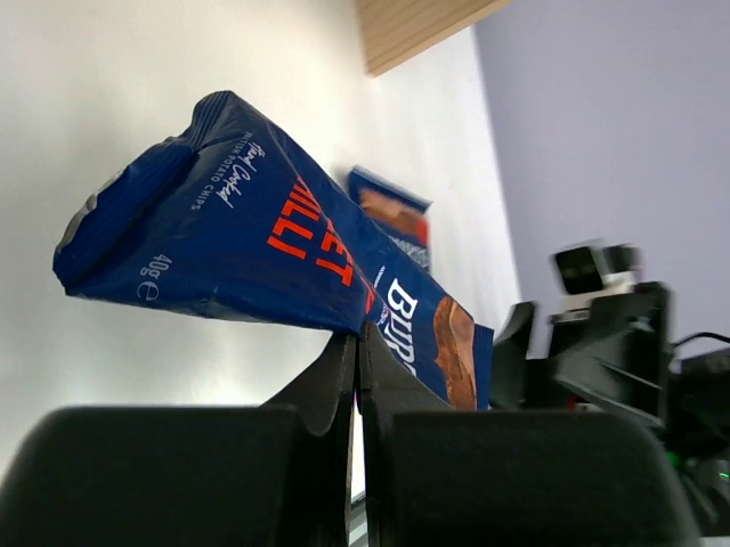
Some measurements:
Prompt: Compute the depth of point (x=128, y=500) in camera coordinates. Tell me briefly.
Response: 30 mm from the camera.

Prompt: Relative to the camera, is point (x=704, y=331) nearer than point (x=185, y=24)?
Response: No

Prompt: Estimate the distance from the camera to point (x=686, y=56). Tell me briefly.
Response: Depth: 622 mm.

Prompt: Assess if point (x=472, y=400) is at a larger distance from the camera than point (x=420, y=111).
Response: No

